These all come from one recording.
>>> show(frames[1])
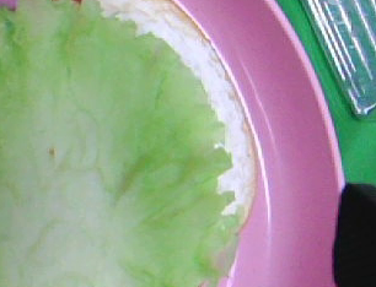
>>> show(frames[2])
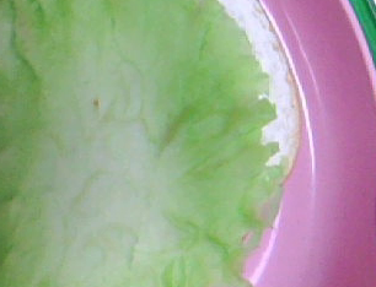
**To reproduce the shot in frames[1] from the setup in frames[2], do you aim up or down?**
up

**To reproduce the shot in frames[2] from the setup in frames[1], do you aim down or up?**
down

